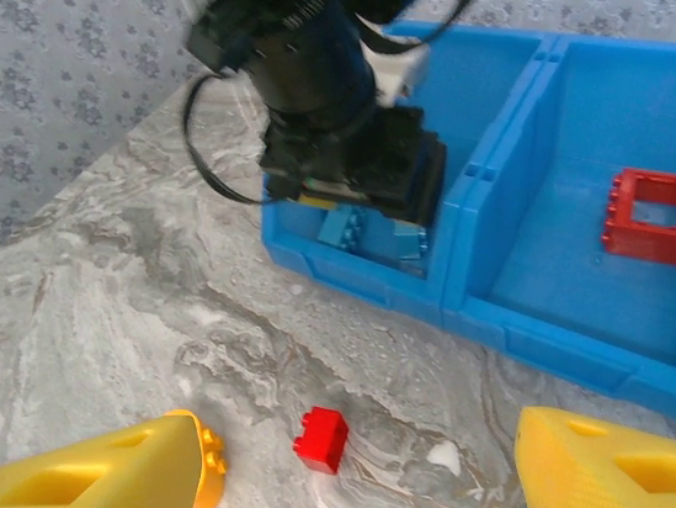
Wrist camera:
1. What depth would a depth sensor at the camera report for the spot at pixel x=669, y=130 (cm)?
36 centimetres
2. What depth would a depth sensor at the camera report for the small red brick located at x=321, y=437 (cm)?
29 centimetres
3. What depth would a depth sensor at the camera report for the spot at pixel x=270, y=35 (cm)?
19 centimetres
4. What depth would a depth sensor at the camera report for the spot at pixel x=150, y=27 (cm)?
68 centimetres
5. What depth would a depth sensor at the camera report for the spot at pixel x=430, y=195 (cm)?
30 centimetres
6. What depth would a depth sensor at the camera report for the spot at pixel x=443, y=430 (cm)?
31 centimetres
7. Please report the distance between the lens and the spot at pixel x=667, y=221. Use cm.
36 centimetres
